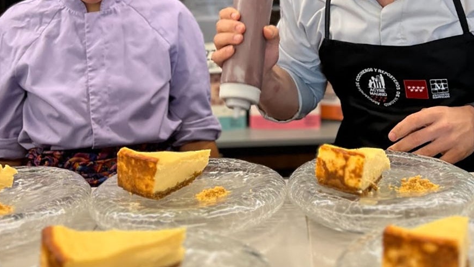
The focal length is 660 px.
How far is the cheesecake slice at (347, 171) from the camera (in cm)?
124.8
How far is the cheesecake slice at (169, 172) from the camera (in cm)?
123.6
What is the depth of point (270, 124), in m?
2.992
